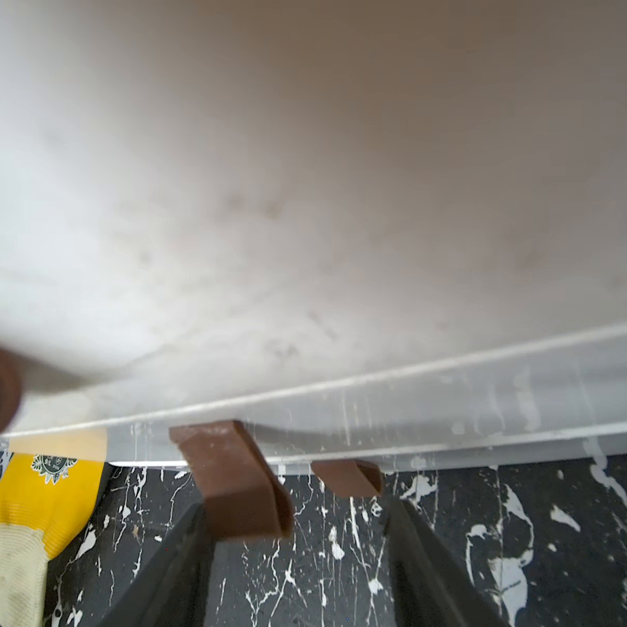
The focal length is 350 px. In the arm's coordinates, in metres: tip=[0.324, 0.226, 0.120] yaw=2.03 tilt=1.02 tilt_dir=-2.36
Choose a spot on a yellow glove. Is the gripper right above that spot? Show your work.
Yellow glove: pixel (48, 490)
Going straight down, the gripper lands at: (319, 521)
Error right in the image ≈ -0.270 m
Error up in the image ≈ 0.016 m
Image right, in the arm's axes = (cos(yaw), sin(yaw)) = (cos(2.03), sin(2.03)) = (-0.443, 0.896)
Image up, in the arm's axes = (-sin(yaw), cos(yaw)) = (-0.896, -0.443)
Move = error right × image right + error up × image up = -0.270 × (-0.443, 0.896) + 0.016 × (-0.896, -0.443) = (0.105, -0.249) m
New position = tip + move = (0.324, 0.226) + (0.105, -0.249) = (0.429, -0.023) m
Length of the move = √(0.105² + (-0.249)²) = 0.270 m
Lined up (within 0.02 m)? 0.270 ≥ 0.02, so no
